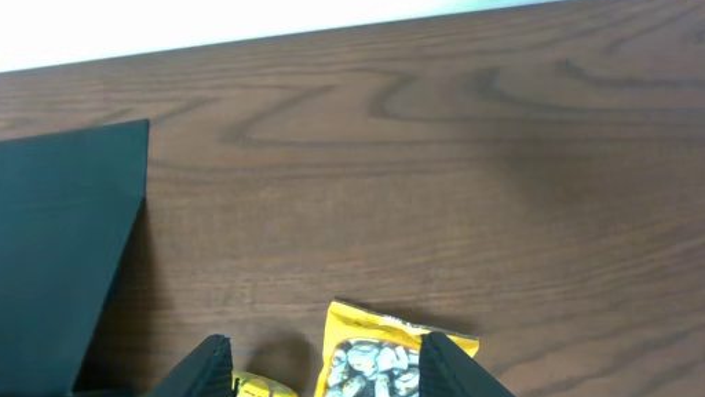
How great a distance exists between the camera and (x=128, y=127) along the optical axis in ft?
1.38

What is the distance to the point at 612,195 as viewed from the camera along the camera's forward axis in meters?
0.37

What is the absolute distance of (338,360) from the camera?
0.32 meters

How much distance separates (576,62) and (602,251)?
0.17m

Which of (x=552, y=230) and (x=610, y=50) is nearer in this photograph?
(x=552, y=230)

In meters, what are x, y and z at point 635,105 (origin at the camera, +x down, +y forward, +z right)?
(-0.078, 0.393, 0.237)

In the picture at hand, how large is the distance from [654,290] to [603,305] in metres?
0.04

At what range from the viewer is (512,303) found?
1.144 feet

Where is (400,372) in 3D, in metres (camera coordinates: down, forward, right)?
(0.120, 0.309, 0.032)

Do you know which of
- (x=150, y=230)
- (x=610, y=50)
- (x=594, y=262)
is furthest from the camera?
(x=610, y=50)

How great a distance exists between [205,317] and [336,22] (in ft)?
0.98

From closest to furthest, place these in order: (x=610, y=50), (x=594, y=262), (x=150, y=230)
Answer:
(x=594, y=262) → (x=150, y=230) → (x=610, y=50)

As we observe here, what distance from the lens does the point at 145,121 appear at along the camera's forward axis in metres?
0.42

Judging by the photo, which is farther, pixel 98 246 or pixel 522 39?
pixel 522 39

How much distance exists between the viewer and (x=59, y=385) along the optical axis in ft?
0.89

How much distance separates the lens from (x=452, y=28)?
43.0cm

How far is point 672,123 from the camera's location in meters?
0.39

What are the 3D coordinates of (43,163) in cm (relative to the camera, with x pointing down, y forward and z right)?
(-3.4, 41.4, -30.2)

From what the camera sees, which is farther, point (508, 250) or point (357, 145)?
point (357, 145)

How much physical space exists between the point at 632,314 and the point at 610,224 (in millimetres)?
69

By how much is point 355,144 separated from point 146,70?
0.755 ft

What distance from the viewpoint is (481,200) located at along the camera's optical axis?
14.79 inches

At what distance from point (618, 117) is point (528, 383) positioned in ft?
0.76
